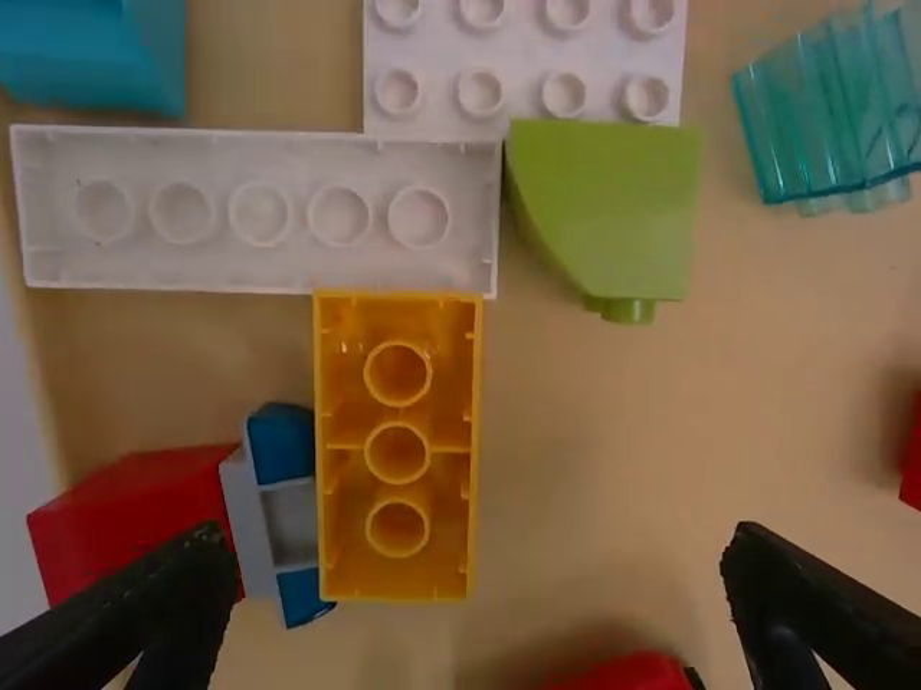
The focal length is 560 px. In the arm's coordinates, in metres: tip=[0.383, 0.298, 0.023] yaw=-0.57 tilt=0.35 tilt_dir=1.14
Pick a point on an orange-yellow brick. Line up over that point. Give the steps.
Orange-yellow brick: at (399, 450)
Going straight down, the gripper lands at: (480, 507)
Error right in the picture ≈ -0.016 m
Error up in the picture ≈ 0.011 m
Picture right, in the arm's axes = (cos(yaw), sin(yaw)) = (cos(-0.57), sin(-0.57)) = (0.842, -0.540)
Picture up, in the arm's axes = (-sin(yaw), cos(yaw)) = (0.540, 0.842)
Move = error right · picture right + error up · picture up = -0.016 · (0.842, -0.540) + 0.011 · (0.540, 0.842) = (-0.008, 0.018) m
New position = tip + move = (0.383, 0.298) + (-0.008, 0.018) = (0.375, 0.316) m
Length of the move = √((-0.008)² + 0.018²) = 0.01970 m
Lined up to begin with (within 0.02 m)? 0.01970 < 0.02, so yes
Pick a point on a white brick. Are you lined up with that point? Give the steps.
White brick: at (261, 212)
Going straight down, the gripper lands at: (480, 507)
Error right in the picture ≈ -0.046 m
Error up in the picture ≈ 0.061 m
Picture right, in the arm's axes = (cos(yaw), sin(yaw)) = (cos(-0.57), sin(-0.57)) = (0.842, -0.540)
Picture up, in the arm's axes = (-sin(yaw), cos(yaw)) = (0.540, 0.842)
Move = error right · picture right + error up · picture up = -0.046 · (0.842, -0.540) + 0.061 · (0.540, 0.842) = (-0.006, 0.076) m
New position = tip + move = (0.383, 0.298) + (-0.006, 0.076) = (0.377, 0.374) m
Length of the move = √((-0.006)² + 0.076²) = 0.076 m
Lined up (within 0.02 m)? 0.076 ≥ 0.02, so no
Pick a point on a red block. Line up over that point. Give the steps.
Red block: at (137, 522)
Going straight down, the gripper lands at: (480, 507)
Error right in the picture ≈ -0.069 m
Error up in the picture ≈ -0.002 m
Picture right, in the arm's axes = (cos(yaw), sin(yaw)) = (cos(-0.57), sin(-0.57)) = (0.842, -0.540)
Picture up, in the arm's axes = (-sin(yaw), cos(yaw)) = (0.540, 0.842)
Move = error right · picture right + error up · picture up = -0.069 · (0.842, -0.540) + (-0.002) · (0.540, 0.842) = (-0.059, 0.036) m
New position = tip + move = (0.383, 0.298) + (-0.059, 0.036) = (0.324, 0.334) m
Length of the move = √((-0.059)² + 0.036²) = 0.069 m
Lined up to begin with (within 0.02 m)? 0.069 ≥ 0.02, so no
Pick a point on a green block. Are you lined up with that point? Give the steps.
Green block: at (618, 209)
Going straight down, the gripper lands at: (480, 507)
Error right in the picture ≈ 0.024 m
Error up in the picture ≈ 0.058 m
Picture right, in the arm's axes = (cos(yaw), sin(yaw)) = (cos(-0.57), sin(-0.57)) = (0.842, -0.540)
Picture up, in the arm's axes = (-sin(yaw), cos(yaw)) = (0.540, 0.842)
Move = error right · picture right + error up · picture up = 0.024 · (0.842, -0.540) + 0.058 · (0.540, 0.842) = (0.052, 0.036) m
New position = tip + move = (0.383, 0.298) + (0.052, 0.036) = (0.435, 0.334) m
Length of the move = √(0.052² + 0.036²) = 0.063 m
Lined up (within 0.02 m)? 0.063 ≥ 0.02, so no
